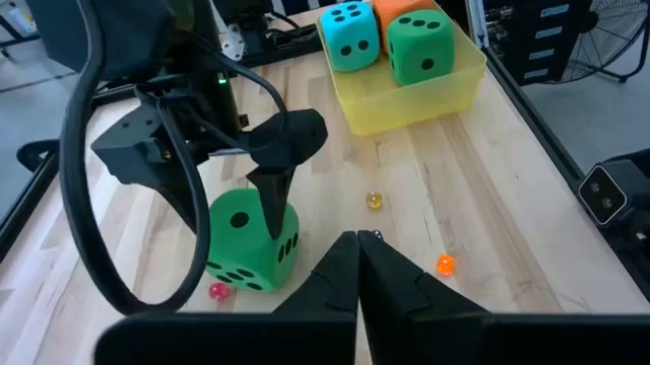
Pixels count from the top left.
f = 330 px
**What sign is the orange-red die at 445,260's horizontal offset from centre if leftward counts as positive, positive or negative? Format: JSON**
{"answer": "negative"}

**Is 'go right' good advice for getting the gripper to the orange-red die at 445,260, judging by the camera view? Format: JSON**
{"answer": "yes"}

